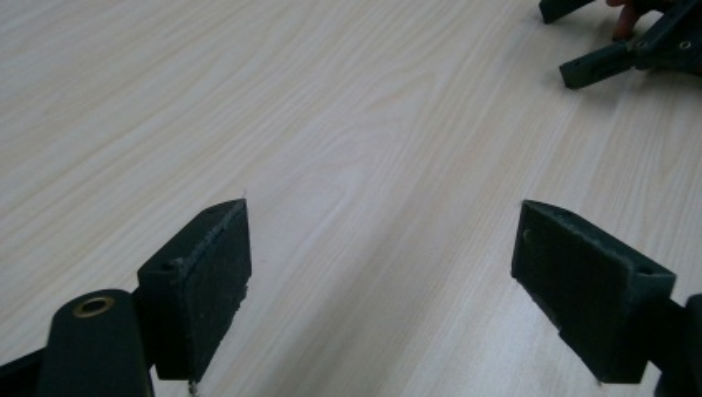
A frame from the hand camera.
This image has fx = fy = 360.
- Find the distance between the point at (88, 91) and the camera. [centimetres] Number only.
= 24
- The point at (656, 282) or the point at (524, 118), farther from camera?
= point at (524, 118)
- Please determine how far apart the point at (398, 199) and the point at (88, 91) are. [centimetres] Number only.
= 22
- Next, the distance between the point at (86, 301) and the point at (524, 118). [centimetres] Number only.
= 27
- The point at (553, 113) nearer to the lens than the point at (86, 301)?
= No.
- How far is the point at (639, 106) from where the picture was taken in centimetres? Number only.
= 27
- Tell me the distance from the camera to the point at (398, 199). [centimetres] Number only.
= 21
